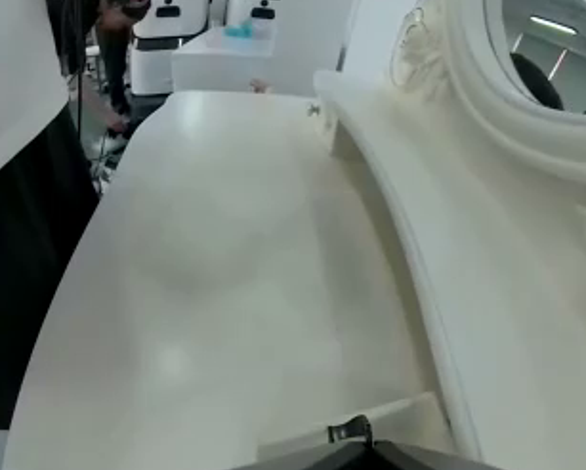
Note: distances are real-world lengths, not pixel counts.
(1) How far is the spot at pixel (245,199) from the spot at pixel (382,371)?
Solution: 254 millimeters
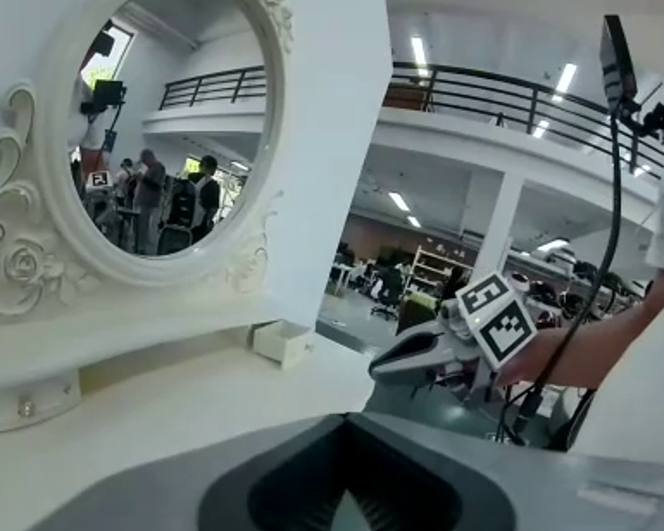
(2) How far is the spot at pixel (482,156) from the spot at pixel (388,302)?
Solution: 3239 millimeters
